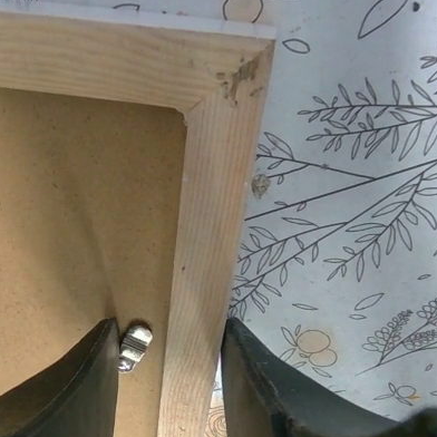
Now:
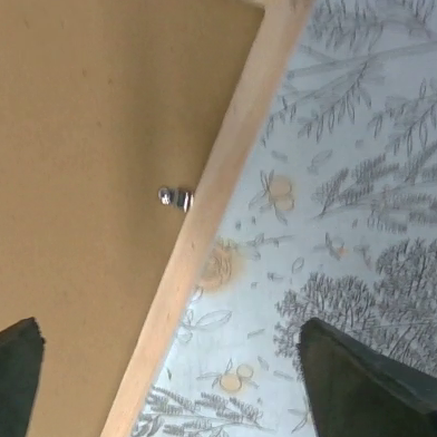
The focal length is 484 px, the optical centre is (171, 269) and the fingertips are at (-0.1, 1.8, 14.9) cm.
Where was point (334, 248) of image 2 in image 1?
[403, 396]
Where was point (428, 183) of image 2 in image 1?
out of view
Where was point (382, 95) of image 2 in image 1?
out of view
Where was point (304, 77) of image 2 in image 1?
[325, 206]
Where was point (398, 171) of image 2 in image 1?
out of view
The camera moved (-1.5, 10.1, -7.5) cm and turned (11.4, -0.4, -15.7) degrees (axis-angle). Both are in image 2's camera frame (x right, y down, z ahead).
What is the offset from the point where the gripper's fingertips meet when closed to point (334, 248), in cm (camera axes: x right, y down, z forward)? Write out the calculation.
Same point in image 1: (403, 396)
Lens distortion: small
With the camera's turn undone = (403, 396) rotated by (-11.4, 0.4, 15.7) degrees = (367, 572)
Parallax in y = 572 - 248 = 324 px
Pixels from centre = 572 - 269 = 303 px
Depth = (focal length * move down - pixels from centre * move ahead) / parallax = (484 * 10.1 - 303 * (-7.5)) / 324 = (4888.4 - (-2272.5)) / 324 = 7160.9 / 324 = 22.1 cm
Right of the camera = (x - centre x) * depth / focal length = (334 - 171) * 22.1 / 484 = 7.4 cm
Down from the camera = (y - centre y) * depth / focal length = (248 - 269) * 22.1 / 484 = -1.0 cm
Offset = (right, down, depth) - fingertips = (7.4, -1.0, 22.1) - (-0.1, 1.8, 14.9) = (7.5, -2.8, 7.2) cm
Would the fingertips close on that exact spot? no
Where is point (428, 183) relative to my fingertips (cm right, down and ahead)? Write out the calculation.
Same point in image 1: out of view, so can't triangulate
Depth by eye ≈ 20.1 cm
Right of the camera = (x - centre x) * depth / focal length = (428 - 171) * 20.1 / 484 = 10.7 cm
Down from the camera = (y - centre y) * depth / focal length = (183 - 269) * 20.1 / 484 = -3.6 cm
Offset = (right, down, depth) - fingertips = (10.7, -3.6, 20.1) - (-0.1, 1.8, 14.9) = (10.8, -5.4, 5.2) cm
Would the fingertips close on that exact spot? no
